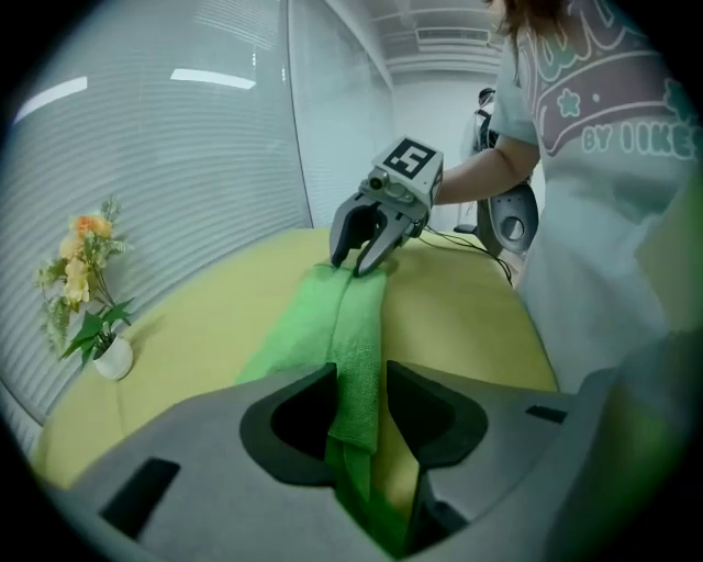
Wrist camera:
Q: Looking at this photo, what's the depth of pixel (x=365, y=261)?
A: Maybe 20 cm.
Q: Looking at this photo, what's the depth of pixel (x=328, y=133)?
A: Maybe 68 cm.
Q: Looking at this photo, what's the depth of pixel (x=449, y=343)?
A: Maybe 13 cm.
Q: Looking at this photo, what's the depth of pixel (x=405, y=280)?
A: Maybe 22 cm.
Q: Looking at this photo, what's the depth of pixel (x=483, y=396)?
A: Maybe 5 cm.
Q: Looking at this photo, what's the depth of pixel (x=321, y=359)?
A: Maybe 12 cm.
